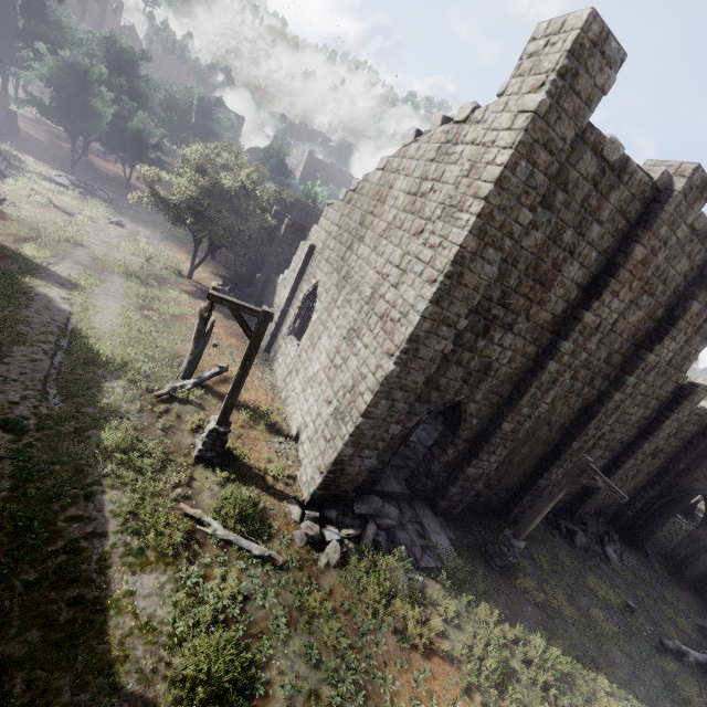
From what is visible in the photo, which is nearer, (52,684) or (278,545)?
(52,684)

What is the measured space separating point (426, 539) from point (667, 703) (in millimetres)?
7952

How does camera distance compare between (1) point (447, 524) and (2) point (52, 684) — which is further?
(1) point (447, 524)

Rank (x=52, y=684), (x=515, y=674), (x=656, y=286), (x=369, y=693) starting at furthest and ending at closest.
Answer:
(x=656, y=286) → (x=515, y=674) → (x=369, y=693) → (x=52, y=684)

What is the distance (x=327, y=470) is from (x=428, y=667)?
15.6 feet

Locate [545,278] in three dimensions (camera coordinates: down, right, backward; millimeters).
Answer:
(-1946, 5003, -9227)

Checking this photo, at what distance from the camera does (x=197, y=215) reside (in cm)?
1934

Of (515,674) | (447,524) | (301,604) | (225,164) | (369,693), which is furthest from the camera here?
(225,164)

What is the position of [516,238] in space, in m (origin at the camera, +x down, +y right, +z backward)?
(-2.56, 3.62, -7.84)

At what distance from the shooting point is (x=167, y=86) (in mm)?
49938

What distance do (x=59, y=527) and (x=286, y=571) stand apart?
4668 millimetres

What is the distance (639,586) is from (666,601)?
1.67 meters

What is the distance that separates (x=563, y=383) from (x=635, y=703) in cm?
860

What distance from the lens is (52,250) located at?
1734 centimetres

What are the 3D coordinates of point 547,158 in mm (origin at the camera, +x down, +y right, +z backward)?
(-3923, 3901, -7113)

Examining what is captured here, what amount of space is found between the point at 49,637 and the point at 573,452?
15629 mm

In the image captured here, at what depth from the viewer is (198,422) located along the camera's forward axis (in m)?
11.1

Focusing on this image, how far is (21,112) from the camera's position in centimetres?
4225

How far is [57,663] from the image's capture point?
17.0ft

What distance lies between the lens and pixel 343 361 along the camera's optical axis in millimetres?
11219

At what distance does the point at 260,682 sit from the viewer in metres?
6.11

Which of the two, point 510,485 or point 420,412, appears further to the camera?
point 510,485

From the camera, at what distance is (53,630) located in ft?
18.2
